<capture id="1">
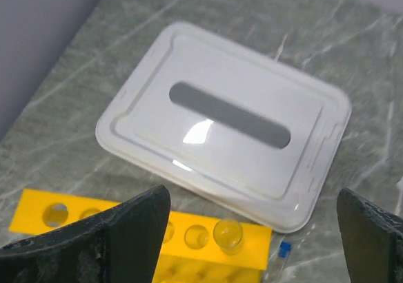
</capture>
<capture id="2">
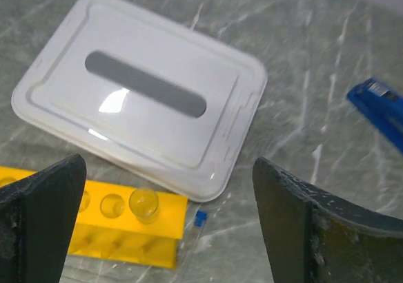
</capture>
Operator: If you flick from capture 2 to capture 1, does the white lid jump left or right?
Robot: right
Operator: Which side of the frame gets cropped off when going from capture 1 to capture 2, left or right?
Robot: left
